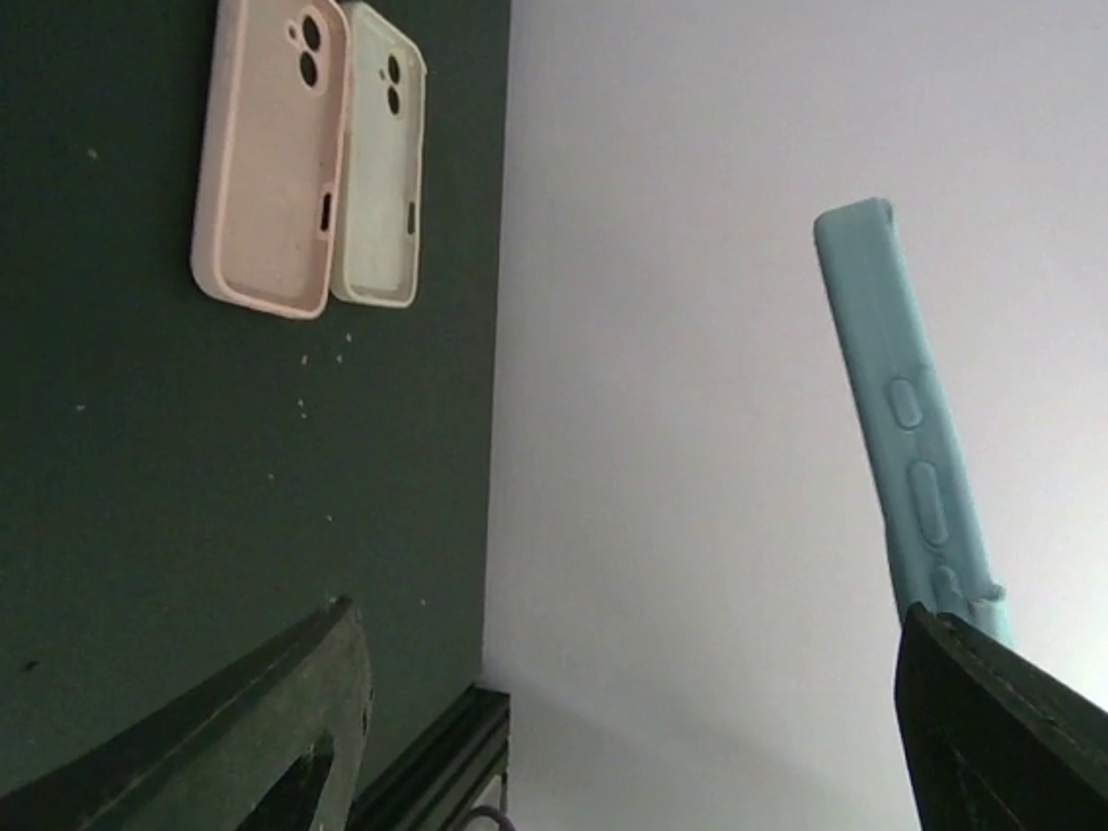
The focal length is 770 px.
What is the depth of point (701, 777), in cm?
66.8
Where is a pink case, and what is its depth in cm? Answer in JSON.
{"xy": [270, 166], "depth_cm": 33.0}
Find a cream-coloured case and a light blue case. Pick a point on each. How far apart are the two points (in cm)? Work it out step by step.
Cream-coloured case: at (379, 209), depth ≈ 42.2 cm
Light blue case: at (939, 564), depth ≈ 10.1 cm
Gap in the image plane ≈ 21.5 cm
Depth gap = 42.2 - 10.1 = 32.1 cm
Straight-line distance = √(gap in the image plane² + depth gap²) = √(21.5² + 32.1²) = 38.6 cm
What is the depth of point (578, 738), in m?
0.69
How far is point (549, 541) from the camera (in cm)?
68.8
